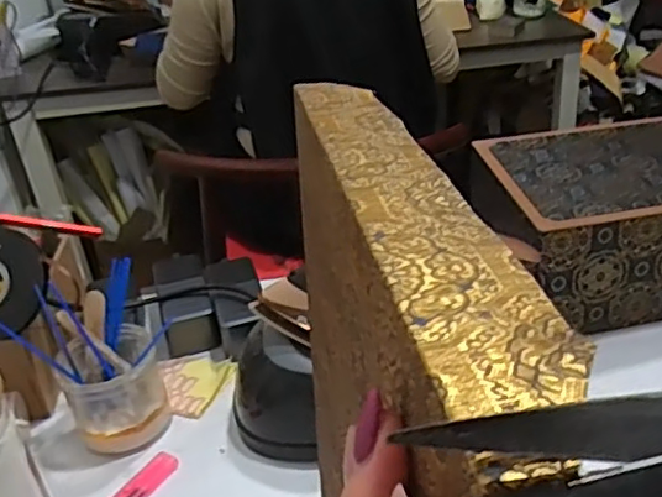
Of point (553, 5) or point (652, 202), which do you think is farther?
point (553, 5)

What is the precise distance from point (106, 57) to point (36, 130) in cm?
23.2

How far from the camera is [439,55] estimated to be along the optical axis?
139.7cm

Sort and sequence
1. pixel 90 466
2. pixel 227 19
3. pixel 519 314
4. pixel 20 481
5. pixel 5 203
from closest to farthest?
1. pixel 519 314
2. pixel 20 481
3. pixel 90 466
4. pixel 227 19
5. pixel 5 203

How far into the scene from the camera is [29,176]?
1.658m

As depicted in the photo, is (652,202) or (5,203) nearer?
(652,202)

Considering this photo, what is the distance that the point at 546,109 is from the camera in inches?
80.20

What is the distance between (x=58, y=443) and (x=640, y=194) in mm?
618

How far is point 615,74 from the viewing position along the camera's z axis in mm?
1972

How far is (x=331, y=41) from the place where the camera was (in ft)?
4.202

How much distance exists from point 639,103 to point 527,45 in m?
0.471

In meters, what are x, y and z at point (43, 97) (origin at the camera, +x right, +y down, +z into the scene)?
(-0.591, -0.318, 1.613)

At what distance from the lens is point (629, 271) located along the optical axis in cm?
72.0

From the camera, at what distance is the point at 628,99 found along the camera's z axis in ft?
6.467

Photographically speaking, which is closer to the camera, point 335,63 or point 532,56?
point 335,63

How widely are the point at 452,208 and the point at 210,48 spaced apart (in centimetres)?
115.4

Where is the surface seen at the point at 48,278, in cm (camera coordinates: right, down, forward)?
(-25.2, 2.7, 70.4)

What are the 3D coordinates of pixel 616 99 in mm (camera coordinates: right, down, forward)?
(821, -429, 1969)

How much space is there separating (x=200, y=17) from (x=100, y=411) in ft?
2.566

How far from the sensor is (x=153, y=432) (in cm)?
69.4

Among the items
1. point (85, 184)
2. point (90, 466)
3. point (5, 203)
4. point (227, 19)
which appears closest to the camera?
point (90, 466)

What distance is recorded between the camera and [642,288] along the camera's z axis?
2.407 feet

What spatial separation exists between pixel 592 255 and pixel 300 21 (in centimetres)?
73.8
